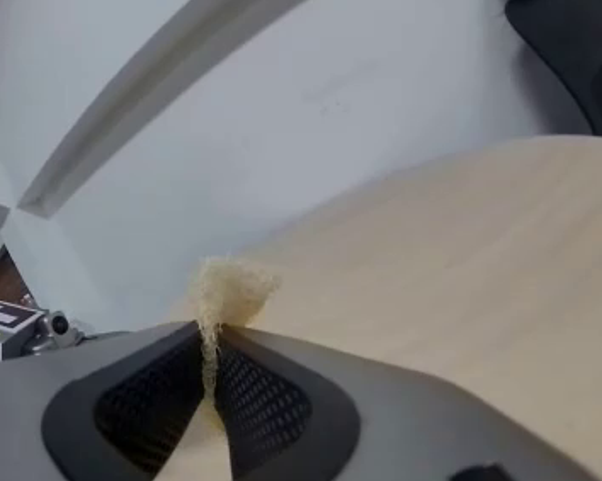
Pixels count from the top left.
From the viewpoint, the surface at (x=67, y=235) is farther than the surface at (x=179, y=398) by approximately 841mm.
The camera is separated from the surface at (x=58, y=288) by 942mm.
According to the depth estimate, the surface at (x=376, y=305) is 359mm from the camera.
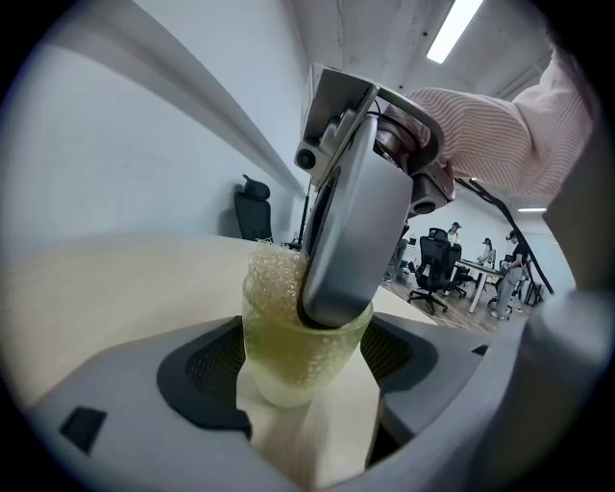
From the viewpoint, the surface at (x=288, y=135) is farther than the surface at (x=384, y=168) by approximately 1359mm.
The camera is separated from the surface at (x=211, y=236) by 589mm.
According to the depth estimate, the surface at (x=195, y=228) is 762mm from the camera.
